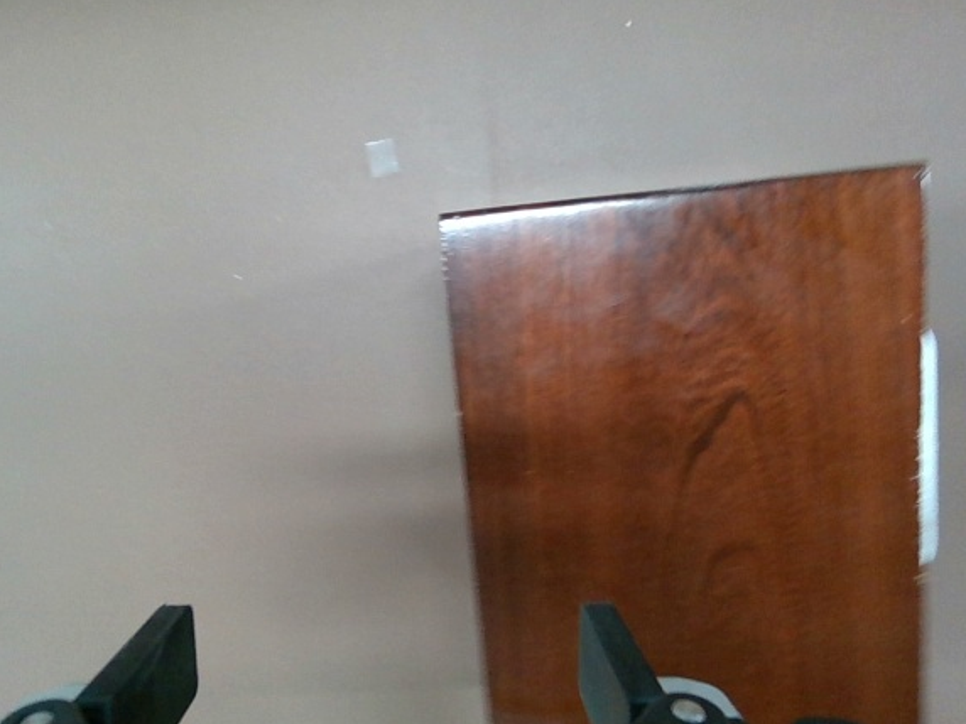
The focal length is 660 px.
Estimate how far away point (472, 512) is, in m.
0.384
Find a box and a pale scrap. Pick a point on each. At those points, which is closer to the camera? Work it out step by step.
Box: pixel (696, 458), depth ≈ 36.8 cm
Pale scrap: pixel (380, 156), depth ≈ 56.2 cm
Comparison: 36.8 < 56.2
Answer: box
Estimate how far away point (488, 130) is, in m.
0.551
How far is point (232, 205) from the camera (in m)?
0.579
